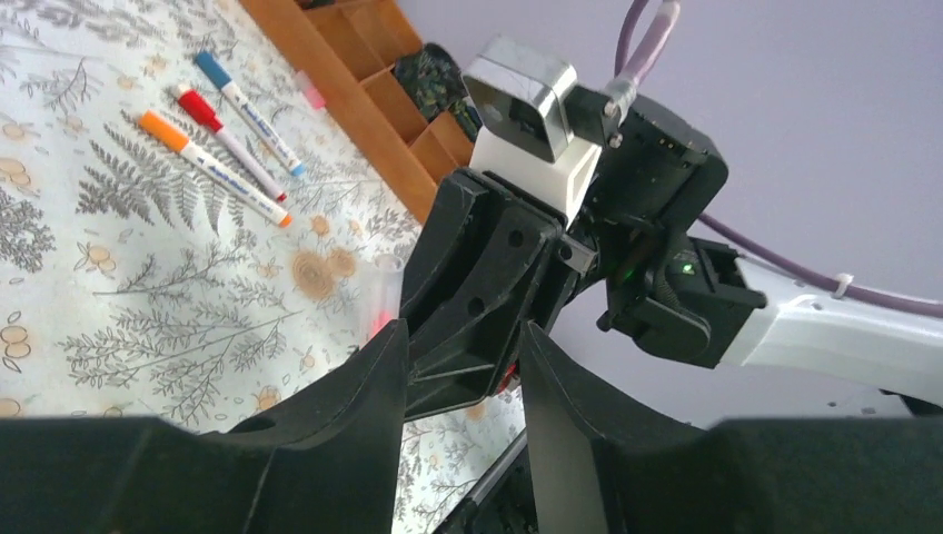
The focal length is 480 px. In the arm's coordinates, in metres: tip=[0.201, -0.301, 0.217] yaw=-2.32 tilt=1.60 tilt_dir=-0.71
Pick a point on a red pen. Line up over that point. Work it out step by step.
Red pen: at (195, 105)
Spot straight below the gripper: (142, 480)
Error right in the image ~ -0.085 m (measured parallel to the ground, though from here the point appears right of the landing spot)
Error up in the image ~ 0.253 m
Image right, in the arm's axes = (cos(yaw), sin(yaw)) = (cos(-2.32), sin(-2.32)) = (-0.681, -0.732)
Image up, in the arm's axes = (-sin(yaw), cos(yaw)) = (0.732, -0.681)
Move = error right * image right + error up * image up = -0.085 * (-0.681, -0.732) + 0.253 * (0.732, -0.681) = (0.243, -0.110) m
Goal = tip + move = (0.201, -0.301) + (0.243, -0.110) = (0.444, -0.411) m
Length of the move = sqrt(0.243**2 + (-0.110)**2) = 0.267 m
Lined up to begin with (within 0.02 m)? 0.267 >= 0.02, so no
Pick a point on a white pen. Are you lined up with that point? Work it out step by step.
White pen: at (151, 121)
Spot straight below the gripper: (142, 480)
Error right in the image ~ -0.098 m
Error up in the image ~ 0.213 m
Image right, in the arm's axes = (cos(yaw), sin(yaw)) = (cos(-2.32), sin(-2.32)) = (-0.681, -0.732)
Image up, in the arm's axes = (-sin(yaw), cos(yaw)) = (0.732, -0.681)
Move = error right * image right + error up * image up = -0.098 * (-0.681, -0.732) + 0.213 * (0.732, -0.681) = (0.223, -0.073) m
Goal = tip + move = (0.201, -0.301) + (0.223, -0.073) = (0.424, -0.374) m
Length of the move = sqrt(0.223**2 + (-0.073)**2) = 0.235 m
Lined up (within 0.02 m)? 0.235 >= 0.02, so no
